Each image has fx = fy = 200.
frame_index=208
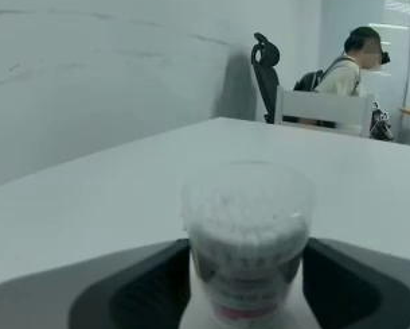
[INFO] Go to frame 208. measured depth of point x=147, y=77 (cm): 67.8
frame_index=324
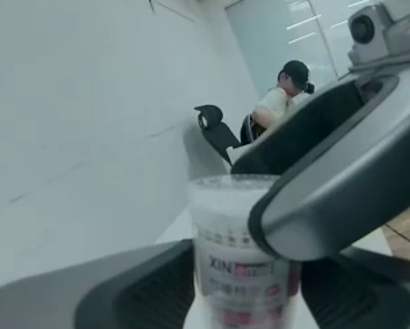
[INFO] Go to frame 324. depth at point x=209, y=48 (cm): 218.4
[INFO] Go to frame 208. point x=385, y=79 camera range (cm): 156.1
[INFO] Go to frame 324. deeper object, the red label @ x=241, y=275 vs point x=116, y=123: point x=116, y=123
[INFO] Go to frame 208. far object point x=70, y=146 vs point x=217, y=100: point x=217, y=100
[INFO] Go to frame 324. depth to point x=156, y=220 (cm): 99.4
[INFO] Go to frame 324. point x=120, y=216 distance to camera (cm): 84.0
